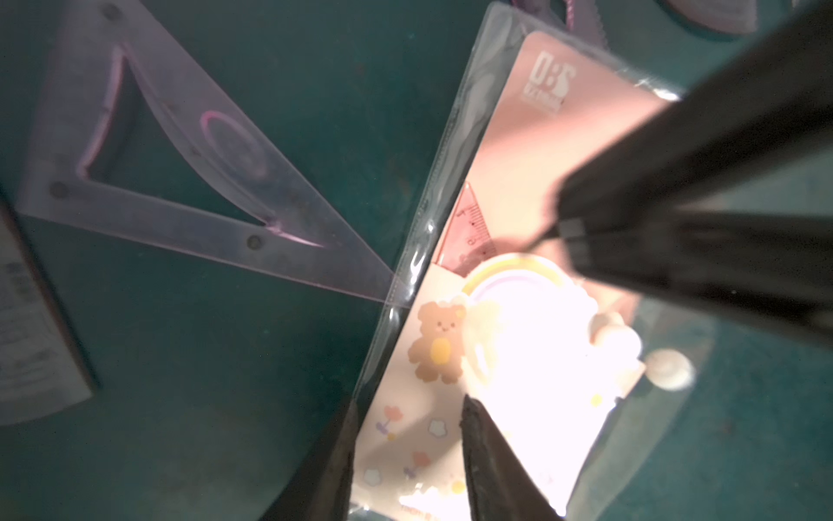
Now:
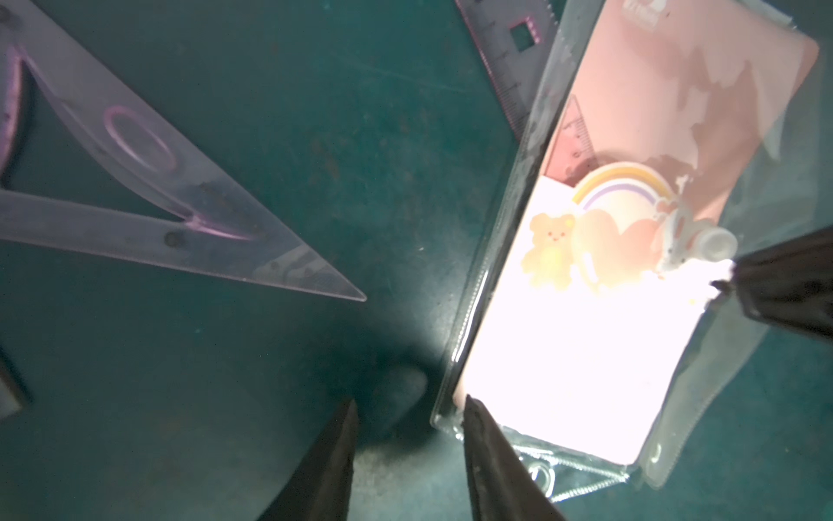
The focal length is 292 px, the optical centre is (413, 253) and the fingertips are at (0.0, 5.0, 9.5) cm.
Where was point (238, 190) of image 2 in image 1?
[320, 201]
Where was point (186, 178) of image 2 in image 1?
[274, 186]
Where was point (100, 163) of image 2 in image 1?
[191, 164]
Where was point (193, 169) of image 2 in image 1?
[280, 177]
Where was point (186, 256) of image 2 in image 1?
[266, 259]
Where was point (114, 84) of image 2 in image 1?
[214, 90]
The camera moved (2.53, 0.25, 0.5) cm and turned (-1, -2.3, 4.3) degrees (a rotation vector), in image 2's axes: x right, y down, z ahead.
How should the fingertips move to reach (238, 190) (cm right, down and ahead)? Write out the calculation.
In image 1: (320, 201)
Lens distortion: small
Corrected for the turn = (320, 201) rotated by (1, 2.3, -4.3) degrees = (329, 203)
Disparity in x = 329 − 238 = 91 px
Pixels from centre = 329 − 413 = -84 px
Depth = (focal length × move right − pixels from centre × move ahead) / disparity = (292 × 2.53 − (-84) × 0.5) / 91 = (738.76 − (-42)) / 91 = 780.76 / 91 = 8.6 cm
Right of the camera ≈ -5.1 cm
Down from the camera ≈ -1.7 cm
From the fingertips = (right, down, depth) − fingertips = (-5.1, -1.7, 8.6) − (0.0, 5.0, 9.5) = (-5.1, -6.7, -0.9) cm
Would closing now pinch that exact spot? no
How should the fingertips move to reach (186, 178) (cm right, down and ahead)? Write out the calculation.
In image 1: (274, 186)
Lens distortion: small
Corrected for the turn = (274, 186) rotated by (1, 2.3, -4.3) degrees = (283, 192)
Disparity in x = 283 − 186 = 97 px
Pixels from centre = 283 − 413 = -130 px
Depth = (focal length × move right − pixels from centre × move ahead) / disparity = (292 × 2.53 − (-130) × 0.5) / 97 = (738.76 − (-65)) / 97 = 803.76 / 97 = 8.3 cm
Right of the camera = (x − centre x) × depth / focal length = (186 − 413) × 8.3 / 292 = -6.5 cm
Down from the camera = (y − centre y) × depth / focal length = (178 − 253) × 8.3 / 292 = -2.1 cm
From the fingertips = (right, down, depth) − fingertips = (-6.5, -2.1, 8.3) − (0.0, 5.0, 9.5) = (-6.5, -7.1, -1.2) cm
Would closing now pinch that exact spot? no
